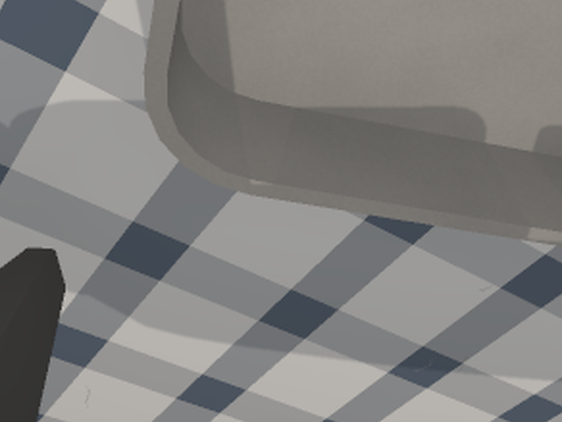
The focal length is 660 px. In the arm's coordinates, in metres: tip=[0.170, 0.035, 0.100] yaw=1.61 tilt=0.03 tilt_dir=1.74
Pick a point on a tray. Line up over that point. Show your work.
Tray: at (464, 8)
Going straight down, the gripper lands at: (318, 180)
Offset right in the picture ≈ 0.025 m
Offset up in the picture ≈ 0.044 m
Picture right, in the arm's axes = (cos(yaw), sin(yaw)) = (cos(1.61), sin(1.61)) = (-0.039, 0.999)
Picture up, in the arm's axes = (-sin(yaw), cos(yaw)) = (-0.999, -0.039)
Move = offset right · picture right + offset up · picture up = 0.025 · (-0.039, 0.999) + 0.044 · (-0.999, -0.039) = (-0.045, 0.023) m
Target = tip + move = (0.170, 0.035) + (-0.045, 0.023) = (0.125, 0.058) m
Length of the move = √((-0.045)² + 0.023²) = 0.051 m
Lined up to begin with (within 0.02 m)? 0.051 ≥ 0.02, so no
